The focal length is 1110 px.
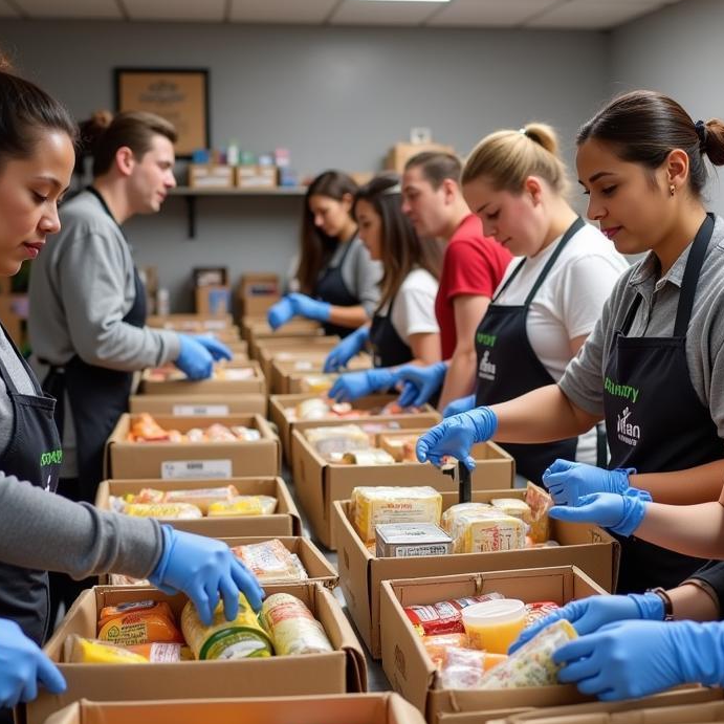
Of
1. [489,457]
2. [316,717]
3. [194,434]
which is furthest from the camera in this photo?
[194,434]

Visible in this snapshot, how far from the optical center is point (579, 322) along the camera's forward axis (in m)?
2.64

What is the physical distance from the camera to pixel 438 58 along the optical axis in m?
8.64

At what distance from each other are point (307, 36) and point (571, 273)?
6.36 meters

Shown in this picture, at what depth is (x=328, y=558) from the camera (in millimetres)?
2427

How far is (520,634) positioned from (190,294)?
24.3ft

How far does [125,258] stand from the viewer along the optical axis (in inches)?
139

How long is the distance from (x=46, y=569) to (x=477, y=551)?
2.57 ft

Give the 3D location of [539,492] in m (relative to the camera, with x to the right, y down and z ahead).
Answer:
(0.35, 0.26, 2.17)

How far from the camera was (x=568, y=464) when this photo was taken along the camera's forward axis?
6.51 ft

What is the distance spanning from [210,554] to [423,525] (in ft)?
1.86

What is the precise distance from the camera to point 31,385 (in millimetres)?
1752

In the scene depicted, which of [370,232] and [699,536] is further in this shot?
[370,232]

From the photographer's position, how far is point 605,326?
2.18 meters

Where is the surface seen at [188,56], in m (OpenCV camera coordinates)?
(-1.29, -2.27, 8.46)

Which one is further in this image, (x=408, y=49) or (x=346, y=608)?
(x=408, y=49)

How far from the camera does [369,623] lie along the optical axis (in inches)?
69.8

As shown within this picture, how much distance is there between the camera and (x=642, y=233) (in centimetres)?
198

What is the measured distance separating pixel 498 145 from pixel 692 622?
69.6 inches

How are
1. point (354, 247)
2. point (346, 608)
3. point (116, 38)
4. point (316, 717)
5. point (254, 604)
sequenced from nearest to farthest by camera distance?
point (316, 717), point (254, 604), point (346, 608), point (354, 247), point (116, 38)

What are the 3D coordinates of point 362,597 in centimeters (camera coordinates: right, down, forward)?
(0, 40, 184)

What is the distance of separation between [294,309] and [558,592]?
12.3ft

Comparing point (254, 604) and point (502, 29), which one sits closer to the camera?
point (254, 604)
